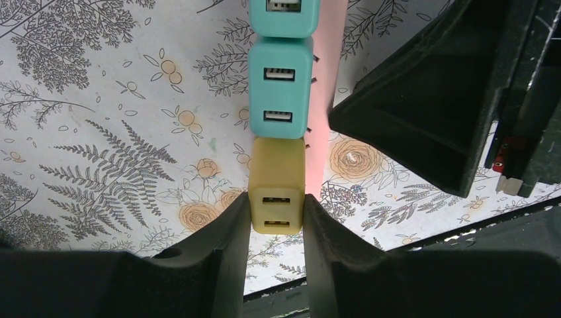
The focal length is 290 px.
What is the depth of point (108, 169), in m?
0.23
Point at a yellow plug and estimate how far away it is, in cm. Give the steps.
Pixel: (277, 183)
Endpoints: (249, 185), (304, 187)
Span in the image = sqrt((304 - 249)^2 + (187 - 185)^2) = 55 px
Actual span: about 2.5 cm
Depth = focal length * actual span / span in the image = 290 * 2.5 / 55 = 13.2 cm
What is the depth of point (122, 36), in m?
0.18
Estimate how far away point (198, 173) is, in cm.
23.1
